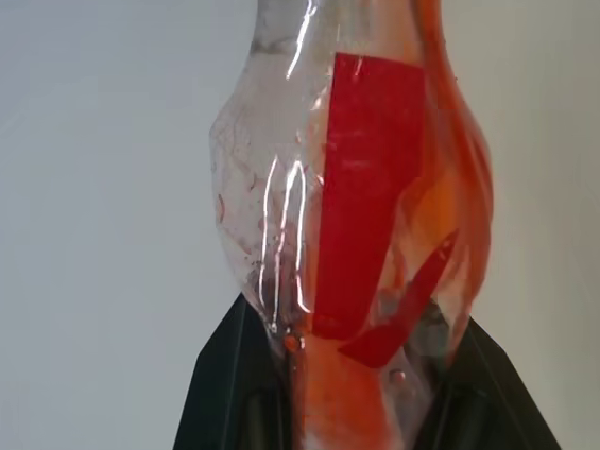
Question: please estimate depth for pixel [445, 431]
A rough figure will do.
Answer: Roughly 7 cm

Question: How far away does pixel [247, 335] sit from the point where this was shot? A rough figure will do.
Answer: Roughly 7 cm

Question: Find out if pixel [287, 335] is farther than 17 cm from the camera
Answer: Nope

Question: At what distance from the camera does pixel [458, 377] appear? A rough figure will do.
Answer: Roughly 7 cm

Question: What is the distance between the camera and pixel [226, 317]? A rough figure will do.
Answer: Roughly 8 cm

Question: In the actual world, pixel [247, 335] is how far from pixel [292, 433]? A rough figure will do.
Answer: Roughly 2 cm

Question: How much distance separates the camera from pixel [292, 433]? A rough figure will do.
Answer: Roughly 7 cm

